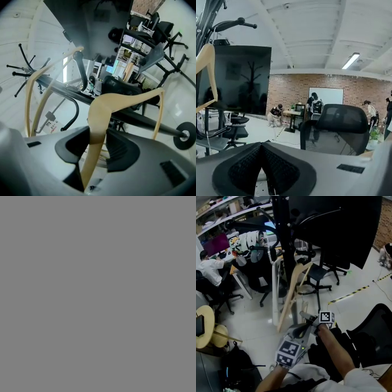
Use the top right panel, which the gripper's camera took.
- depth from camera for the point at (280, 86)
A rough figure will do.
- 4.1 metres
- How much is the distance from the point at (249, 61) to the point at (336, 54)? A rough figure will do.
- 3.1 metres
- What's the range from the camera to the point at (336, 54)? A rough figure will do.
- 2.9 metres
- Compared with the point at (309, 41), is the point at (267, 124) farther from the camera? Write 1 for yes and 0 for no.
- 1
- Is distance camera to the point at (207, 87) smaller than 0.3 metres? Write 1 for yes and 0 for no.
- 0
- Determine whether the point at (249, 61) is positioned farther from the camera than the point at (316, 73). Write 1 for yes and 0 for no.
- 0
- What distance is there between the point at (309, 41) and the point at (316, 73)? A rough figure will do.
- 1.7 metres
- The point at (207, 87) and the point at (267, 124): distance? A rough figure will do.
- 3.1 metres
